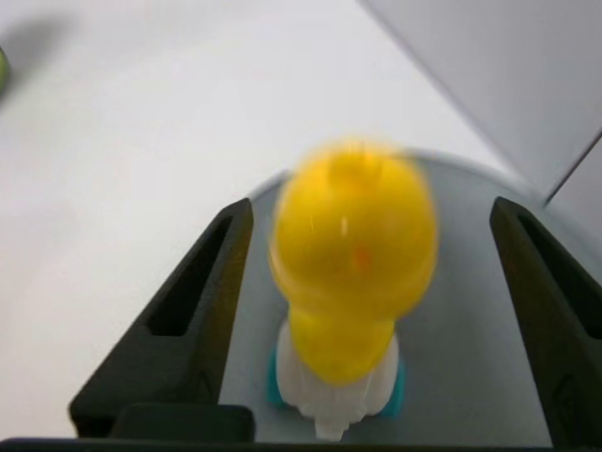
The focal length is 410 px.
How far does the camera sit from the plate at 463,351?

around 24.4 cm

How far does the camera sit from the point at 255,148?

around 33.6 cm

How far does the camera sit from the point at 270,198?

around 30.4 cm

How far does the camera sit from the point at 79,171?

around 29.7 cm

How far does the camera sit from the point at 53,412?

around 19.9 cm

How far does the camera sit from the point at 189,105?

around 36.0 cm

